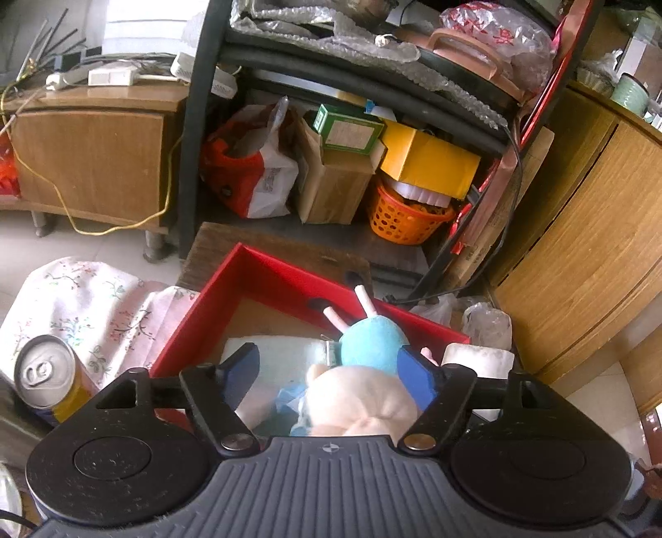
[request] Would the plush toy @ (x=372, y=344) be more than 600 mm from the camera in this shot?
[reply] No
[request] How far does the camera sit from the orange basket @ (x=406, y=215)?
[reply] Approximately 673 mm
[request] Estimate the camera's range to the floral cloth @ (x=83, y=306).
[reply] Approximately 256 mm
[request] Compute the depth of the black shelf @ (x=195, y=124) in camera coordinates.
[reply] Approximately 408 mm
[request] Which is at less depth: the spot at (x=120, y=217) or the red box @ (x=265, y=277)?
[reply] The red box @ (x=265, y=277)
[request] Give me the depth of the spot at (x=120, y=166).
[reply] Approximately 438 mm
[request] Under 900 mm from the camera, the wooden cabinet @ (x=588, y=248)?
[reply] Yes
